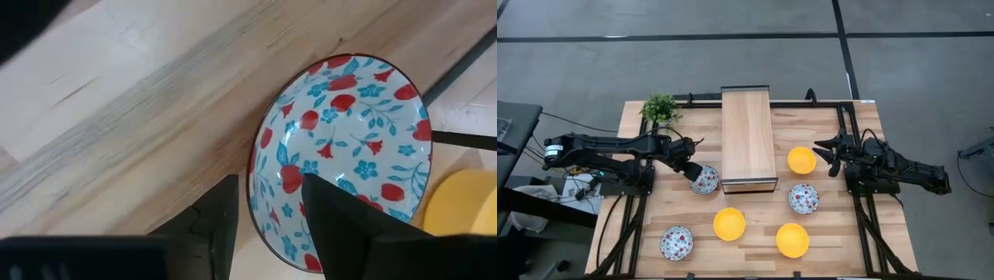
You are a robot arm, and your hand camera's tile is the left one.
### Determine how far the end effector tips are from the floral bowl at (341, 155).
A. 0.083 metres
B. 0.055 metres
A. 0.083 metres

